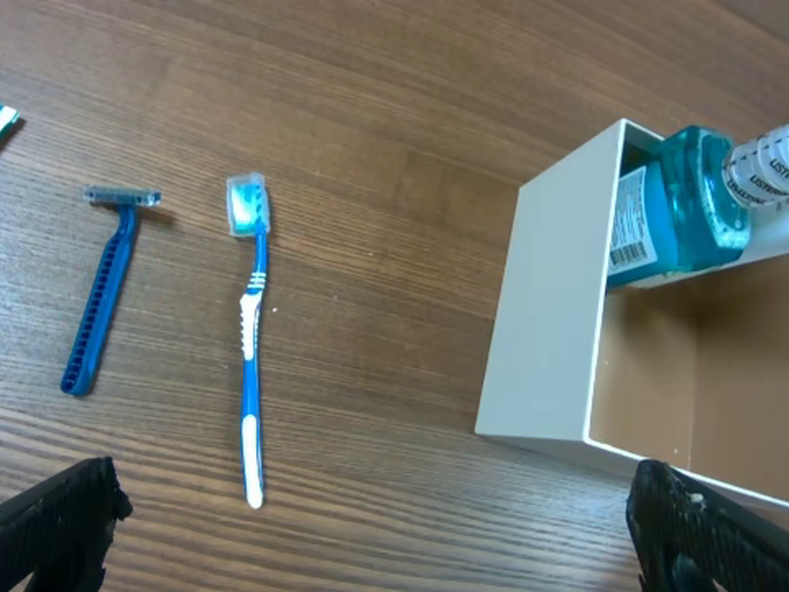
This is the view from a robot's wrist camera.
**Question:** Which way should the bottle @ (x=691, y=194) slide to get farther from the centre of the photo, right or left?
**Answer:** right

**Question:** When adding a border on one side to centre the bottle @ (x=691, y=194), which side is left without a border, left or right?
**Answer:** left

